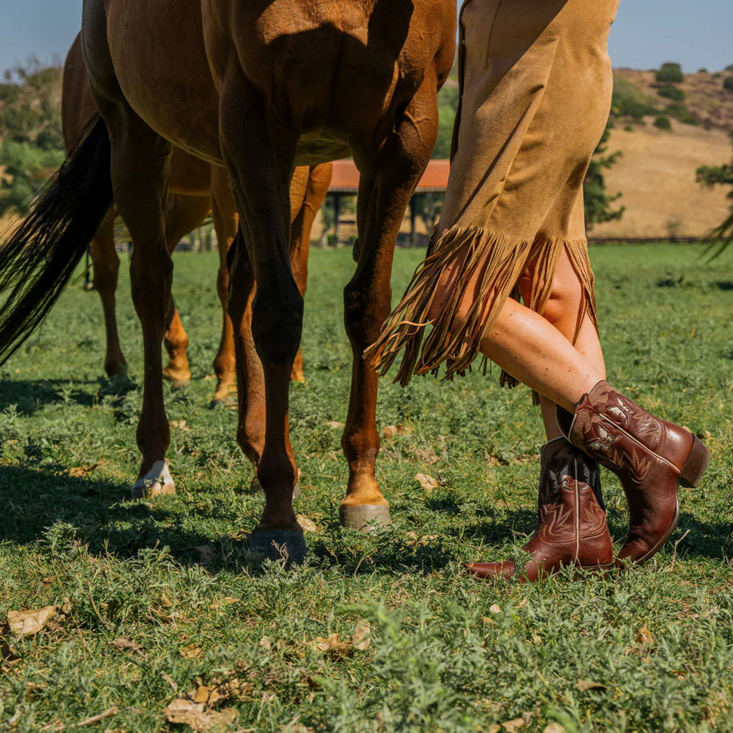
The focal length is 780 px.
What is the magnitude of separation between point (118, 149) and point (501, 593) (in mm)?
2943

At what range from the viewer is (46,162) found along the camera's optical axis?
55.2 ft

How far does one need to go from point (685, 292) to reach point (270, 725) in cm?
1361

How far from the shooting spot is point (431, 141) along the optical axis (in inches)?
113

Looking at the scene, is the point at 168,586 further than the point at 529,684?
Yes

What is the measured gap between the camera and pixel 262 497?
332 cm

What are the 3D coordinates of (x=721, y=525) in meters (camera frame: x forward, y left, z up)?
(2.86, -1.31, -0.59)

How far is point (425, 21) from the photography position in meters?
2.65

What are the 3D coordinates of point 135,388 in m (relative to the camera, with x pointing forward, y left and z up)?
(5.73, 1.70, -0.16)

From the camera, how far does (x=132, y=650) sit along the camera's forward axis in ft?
6.57

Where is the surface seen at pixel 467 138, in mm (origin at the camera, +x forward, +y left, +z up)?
(2330, -303, 685)

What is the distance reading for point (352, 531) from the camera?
282cm

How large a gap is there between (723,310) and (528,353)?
9.70 m

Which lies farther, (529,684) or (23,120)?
(23,120)

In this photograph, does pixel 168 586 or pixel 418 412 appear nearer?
pixel 168 586

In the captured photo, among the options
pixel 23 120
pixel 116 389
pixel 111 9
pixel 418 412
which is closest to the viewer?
pixel 111 9

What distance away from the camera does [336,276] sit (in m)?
20.1

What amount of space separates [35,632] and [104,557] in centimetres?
56

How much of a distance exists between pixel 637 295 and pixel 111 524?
11.8 meters

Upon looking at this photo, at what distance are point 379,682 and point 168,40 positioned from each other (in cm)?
259

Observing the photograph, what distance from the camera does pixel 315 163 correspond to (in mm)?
3408

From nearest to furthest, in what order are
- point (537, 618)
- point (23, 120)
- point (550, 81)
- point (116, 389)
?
point (537, 618)
point (550, 81)
point (116, 389)
point (23, 120)

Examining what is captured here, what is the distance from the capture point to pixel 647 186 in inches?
3051
